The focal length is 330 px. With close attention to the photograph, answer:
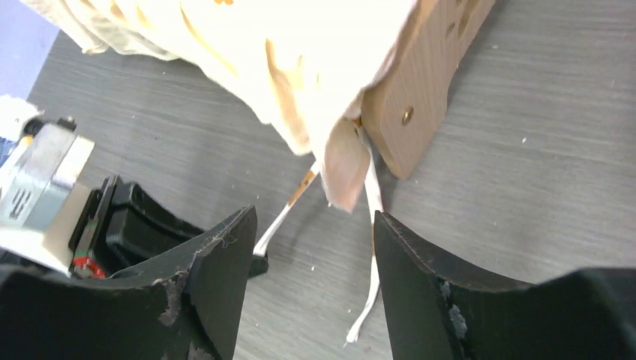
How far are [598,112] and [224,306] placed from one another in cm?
30.2

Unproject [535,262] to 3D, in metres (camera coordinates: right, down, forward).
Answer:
(0.162, 0.061, 0.242)

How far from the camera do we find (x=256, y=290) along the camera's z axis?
0.316 meters

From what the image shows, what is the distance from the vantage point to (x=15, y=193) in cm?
14.8

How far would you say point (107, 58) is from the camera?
1.603ft

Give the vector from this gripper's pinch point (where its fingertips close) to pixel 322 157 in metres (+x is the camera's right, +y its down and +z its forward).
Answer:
(0.004, -0.028, 0.003)

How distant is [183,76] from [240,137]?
137 mm

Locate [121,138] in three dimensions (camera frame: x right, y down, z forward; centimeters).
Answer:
(-27.0, -5.8, 43.7)

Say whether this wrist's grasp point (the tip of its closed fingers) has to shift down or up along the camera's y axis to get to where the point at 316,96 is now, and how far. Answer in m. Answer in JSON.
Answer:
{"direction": "up", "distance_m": 0.057}

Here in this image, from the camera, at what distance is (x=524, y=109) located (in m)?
0.268

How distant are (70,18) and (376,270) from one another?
1.402 ft

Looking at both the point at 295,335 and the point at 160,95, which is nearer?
the point at 295,335

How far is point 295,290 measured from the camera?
0.303 metres

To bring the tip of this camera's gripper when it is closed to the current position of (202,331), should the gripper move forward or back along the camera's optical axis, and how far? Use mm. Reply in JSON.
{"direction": "back", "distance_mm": 68}

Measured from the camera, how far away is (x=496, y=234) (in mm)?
255

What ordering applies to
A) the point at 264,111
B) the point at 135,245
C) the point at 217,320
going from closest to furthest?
the point at 217,320 → the point at 135,245 → the point at 264,111

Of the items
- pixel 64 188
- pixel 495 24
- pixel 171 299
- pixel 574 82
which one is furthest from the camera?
pixel 495 24

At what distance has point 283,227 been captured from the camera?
1.055ft

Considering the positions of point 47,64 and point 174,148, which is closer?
point 174,148

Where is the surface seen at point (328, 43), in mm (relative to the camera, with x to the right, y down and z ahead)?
(4, -64, 151)

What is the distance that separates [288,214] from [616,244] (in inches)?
10.22

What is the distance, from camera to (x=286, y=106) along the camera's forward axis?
0.213 m

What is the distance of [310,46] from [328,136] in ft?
0.152

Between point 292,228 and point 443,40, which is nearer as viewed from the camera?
point 443,40

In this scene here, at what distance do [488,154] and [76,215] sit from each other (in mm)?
300

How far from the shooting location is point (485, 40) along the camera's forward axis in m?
0.292

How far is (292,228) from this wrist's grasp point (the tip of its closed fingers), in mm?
173
